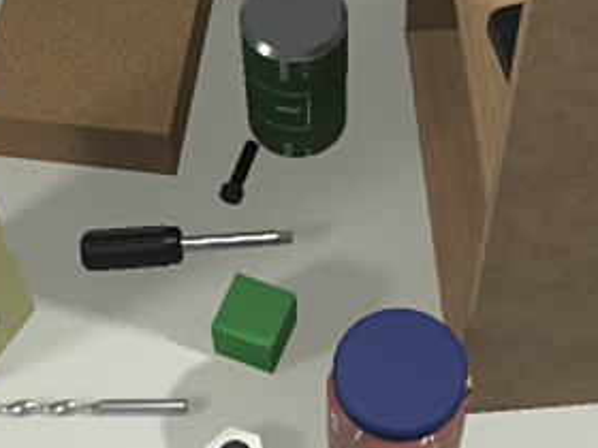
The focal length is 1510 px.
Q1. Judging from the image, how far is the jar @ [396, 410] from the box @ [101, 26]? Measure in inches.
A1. About 14.0 inches.

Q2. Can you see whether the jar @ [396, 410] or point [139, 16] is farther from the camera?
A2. Point [139, 16].

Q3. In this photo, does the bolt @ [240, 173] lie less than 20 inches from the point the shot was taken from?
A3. No.

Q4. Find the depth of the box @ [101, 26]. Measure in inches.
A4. About 38.8 inches.

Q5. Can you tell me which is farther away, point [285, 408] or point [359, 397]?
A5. Point [285, 408].

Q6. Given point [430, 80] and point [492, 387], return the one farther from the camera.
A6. Point [430, 80].

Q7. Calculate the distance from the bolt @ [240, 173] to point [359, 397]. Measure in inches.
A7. About 9.6 inches.

